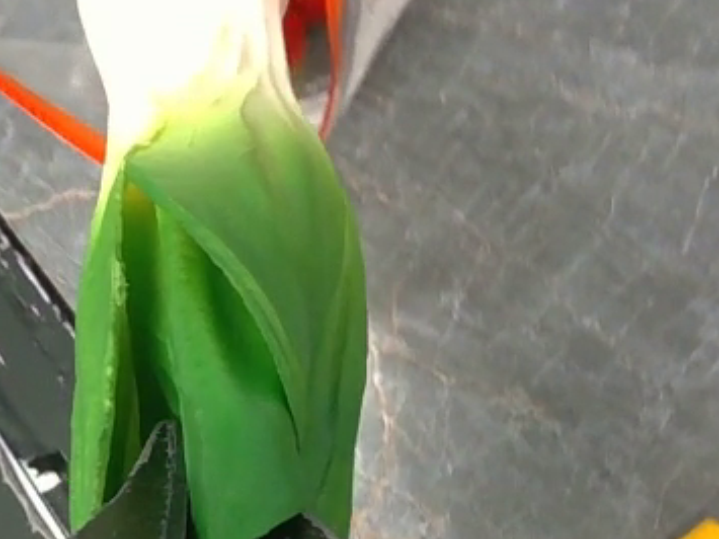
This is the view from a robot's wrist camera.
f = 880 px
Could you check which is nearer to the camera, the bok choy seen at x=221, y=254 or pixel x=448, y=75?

The bok choy seen at x=221, y=254 is the nearer one.

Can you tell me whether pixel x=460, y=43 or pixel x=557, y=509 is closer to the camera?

Pixel x=557, y=509 is closest.

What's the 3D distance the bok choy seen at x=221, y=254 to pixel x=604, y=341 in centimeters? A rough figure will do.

The distance is about 25 cm.

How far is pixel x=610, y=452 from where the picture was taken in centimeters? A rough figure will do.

That's 34 cm.

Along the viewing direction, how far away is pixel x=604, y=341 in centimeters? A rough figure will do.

It's 35 cm away.

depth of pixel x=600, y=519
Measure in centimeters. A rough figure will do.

Maybe 33 cm.

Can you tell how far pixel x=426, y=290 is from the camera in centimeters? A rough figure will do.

38 cm from the camera.

